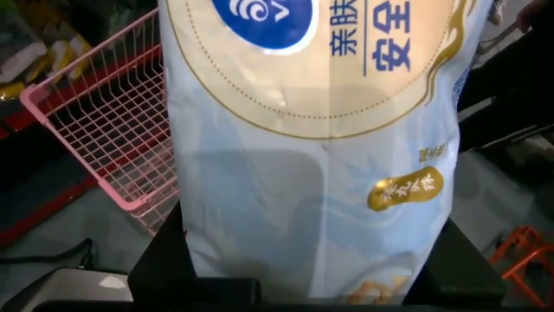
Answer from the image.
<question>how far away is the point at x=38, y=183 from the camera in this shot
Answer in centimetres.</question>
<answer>103.6cm</answer>
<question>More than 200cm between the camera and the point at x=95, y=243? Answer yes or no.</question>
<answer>No</answer>
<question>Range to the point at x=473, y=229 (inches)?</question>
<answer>56.1in</answer>
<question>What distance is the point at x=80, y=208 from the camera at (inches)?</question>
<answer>42.2in</answer>
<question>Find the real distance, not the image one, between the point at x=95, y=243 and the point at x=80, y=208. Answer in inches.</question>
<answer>5.7in</answer>
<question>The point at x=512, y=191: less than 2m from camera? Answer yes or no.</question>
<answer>Yes</answer>
